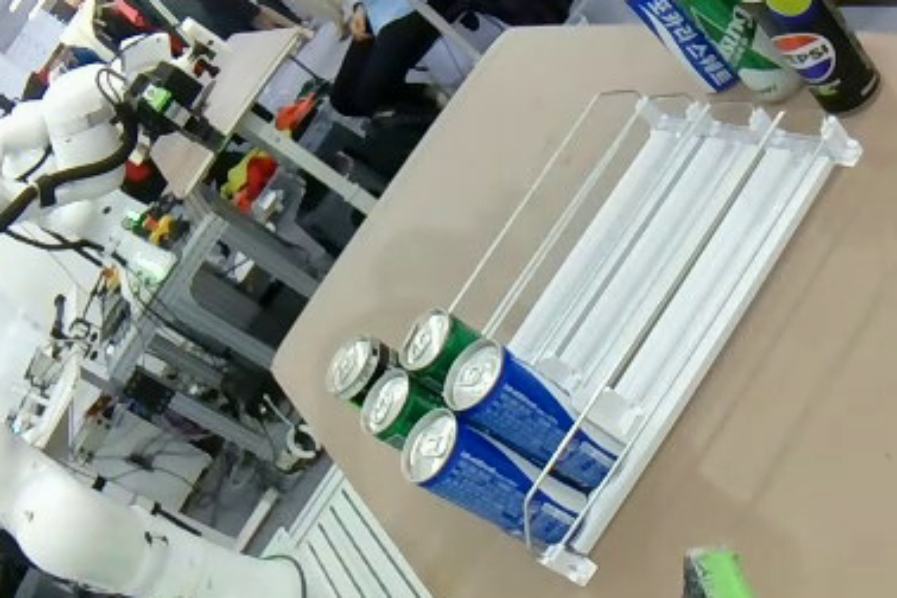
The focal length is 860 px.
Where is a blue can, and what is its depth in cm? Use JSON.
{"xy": [449, 459], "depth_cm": 52.9}
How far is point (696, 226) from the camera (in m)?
0.678
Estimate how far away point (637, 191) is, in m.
0.757
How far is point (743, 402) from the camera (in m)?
0.566
